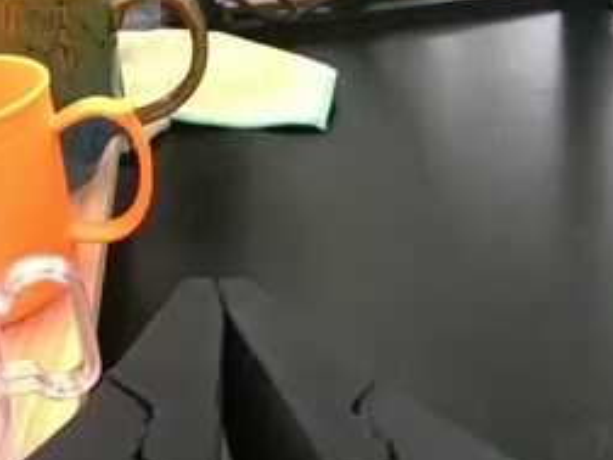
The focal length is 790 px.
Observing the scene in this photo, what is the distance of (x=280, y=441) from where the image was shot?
7.5 cm

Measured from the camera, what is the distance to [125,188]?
0.47m

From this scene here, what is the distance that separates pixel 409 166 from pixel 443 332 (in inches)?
6.16

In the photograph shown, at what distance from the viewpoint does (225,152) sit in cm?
51.8

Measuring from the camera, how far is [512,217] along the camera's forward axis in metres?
0.44

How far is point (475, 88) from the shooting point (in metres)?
0.58

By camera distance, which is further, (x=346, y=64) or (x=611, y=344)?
(x=346, y=64)

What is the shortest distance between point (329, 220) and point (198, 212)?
7.4cm

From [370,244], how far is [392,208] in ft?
0.13

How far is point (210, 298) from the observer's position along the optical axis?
9.8 cm

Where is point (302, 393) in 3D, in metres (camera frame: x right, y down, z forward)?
(-0.001, 0.015, 0.074)

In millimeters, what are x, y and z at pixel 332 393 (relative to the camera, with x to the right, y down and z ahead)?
(2, 15, 74)

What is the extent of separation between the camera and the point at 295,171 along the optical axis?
1.610 ft

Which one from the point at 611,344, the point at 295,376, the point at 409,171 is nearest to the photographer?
the point at 295,376

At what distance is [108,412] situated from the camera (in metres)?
0.07

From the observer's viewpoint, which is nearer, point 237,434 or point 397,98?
point 237,434

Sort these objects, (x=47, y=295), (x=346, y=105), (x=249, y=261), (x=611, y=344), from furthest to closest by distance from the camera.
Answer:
1. (x=346, y=105)
2. (x=249, y=261)
3. (x=611, y=344)
4. (x=47, y=295)

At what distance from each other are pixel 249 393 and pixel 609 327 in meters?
0.30

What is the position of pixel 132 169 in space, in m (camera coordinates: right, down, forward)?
(-0.112, -0.039, 0.498)

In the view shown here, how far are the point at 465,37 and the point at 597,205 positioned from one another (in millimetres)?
273

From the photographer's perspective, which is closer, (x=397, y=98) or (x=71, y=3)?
(x=71, y=3)

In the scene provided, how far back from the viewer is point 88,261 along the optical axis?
1.119ft
